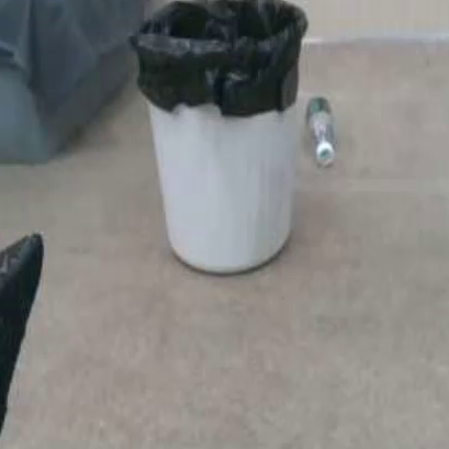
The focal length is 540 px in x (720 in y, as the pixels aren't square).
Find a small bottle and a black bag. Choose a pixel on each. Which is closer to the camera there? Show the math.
Small bottle: at (321, 115), depth ≈ 107.4 cm
Black bag: at (225, 53), depth ≈ 65.3 cm
Compare the depths: 65.3 < 107.4
Closer: black bag
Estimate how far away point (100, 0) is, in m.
1.248
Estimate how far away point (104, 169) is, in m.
1.106
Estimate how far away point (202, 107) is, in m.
0.692
